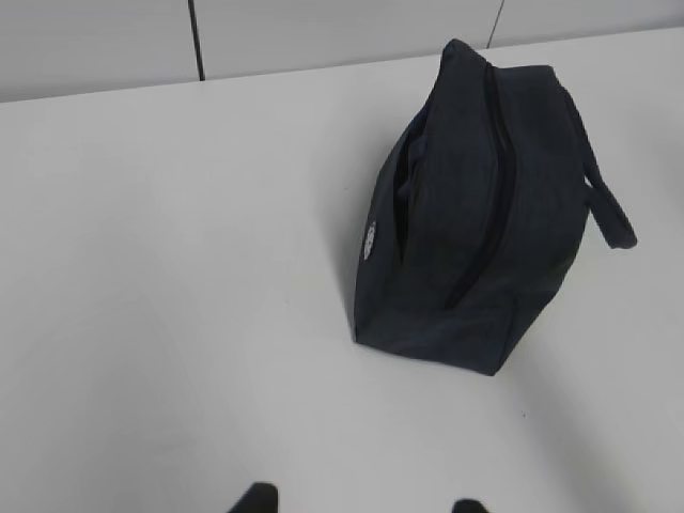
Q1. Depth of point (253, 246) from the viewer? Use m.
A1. 0.491 meters.

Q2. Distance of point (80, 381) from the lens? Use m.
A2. 0.426 meters.

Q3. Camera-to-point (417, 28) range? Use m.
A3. 0.654 meters.

